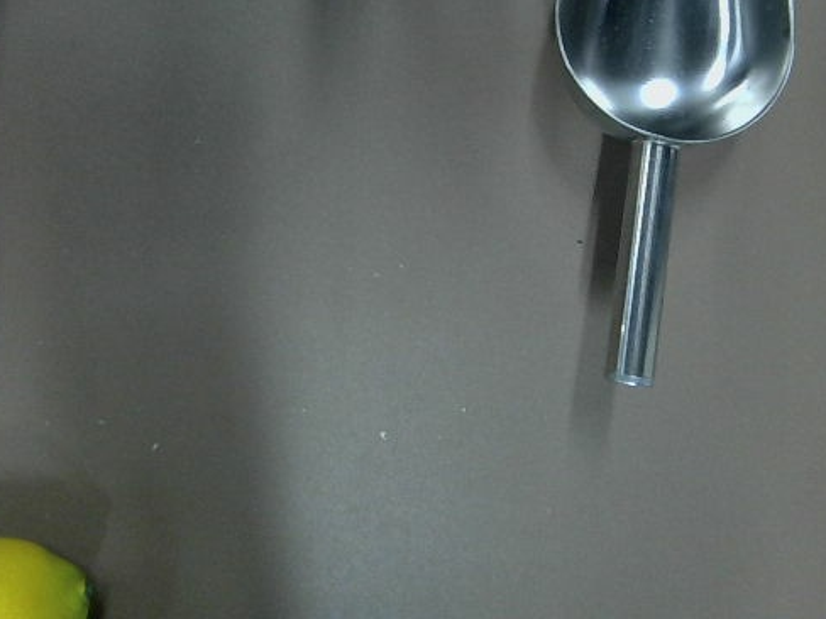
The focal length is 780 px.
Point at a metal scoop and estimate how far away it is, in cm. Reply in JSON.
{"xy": [672, 9], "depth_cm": 32.2}
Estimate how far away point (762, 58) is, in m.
0.314
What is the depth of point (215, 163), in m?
0.332
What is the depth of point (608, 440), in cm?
35.6
